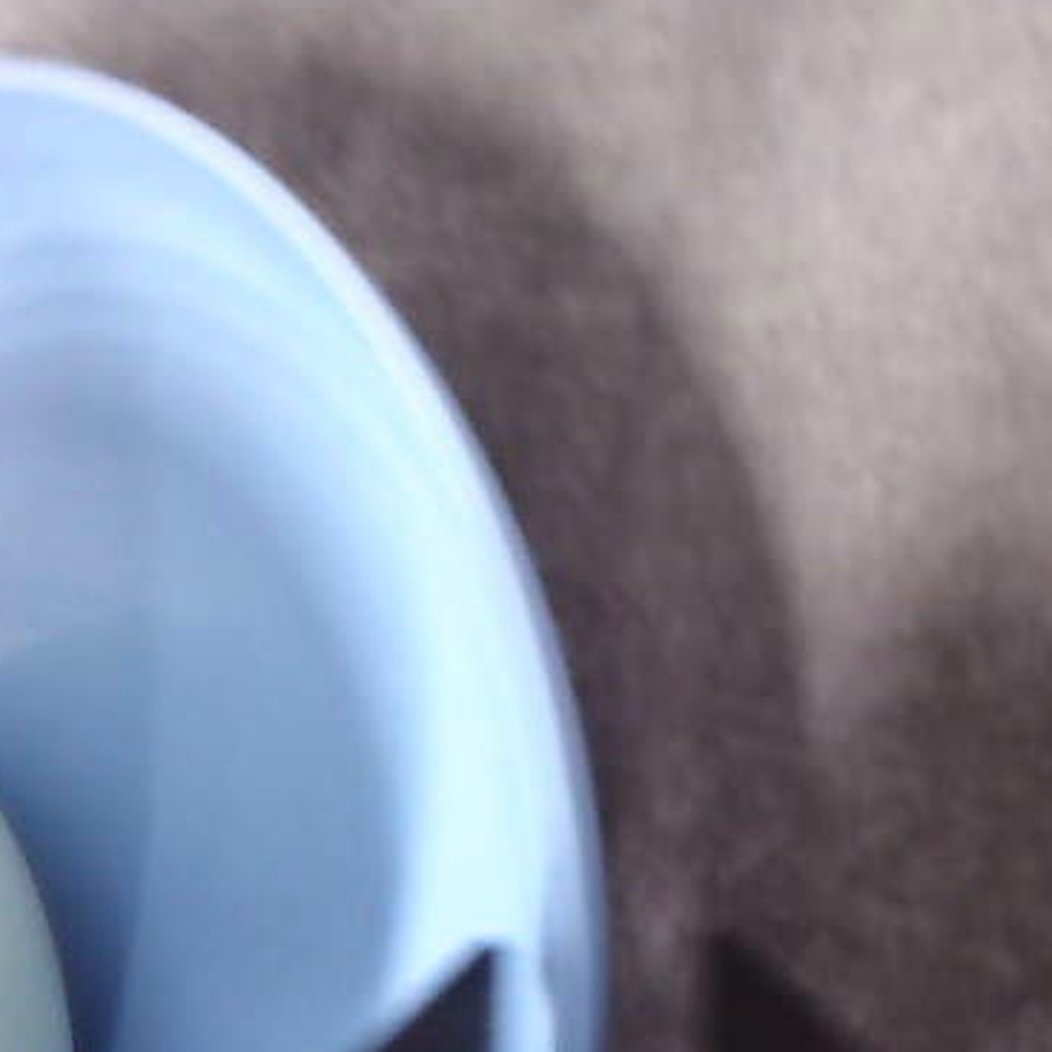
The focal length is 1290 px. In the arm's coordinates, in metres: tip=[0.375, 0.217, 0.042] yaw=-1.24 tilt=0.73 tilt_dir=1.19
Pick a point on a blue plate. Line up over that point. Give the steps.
Blue plate: at (38, 402)
Where the gripper would land: (609, 980)
Gap right in the picture: about -0.086 m
Gap up in the picture: about 0.067 m
Picture right, in the arm's axes = (cos(yaw), sin(yaw)) = (cos(-1.24), sin(-1.24)) = (0.325, -0.946)
Picture up, in the arm's axes = (-sin(yaw), cos(yaw)) = (0.946, 0.325)
Move = gap right * picture right + gap up * picture up = -0.086 * (0.325, -0.946) + 0.067 * (0.946, 0.325) = (0.035, 0.103) m
Target = tip + move = (0.375, 0.217) + (0.035, 0.103) = (0.410, 0.320) m
Distance to move = sqrt(0.035^2 + 0.103^2) = 0.109 m
Lined up before the move (within 0.02 m)? 0.109 >= 0.02, so no
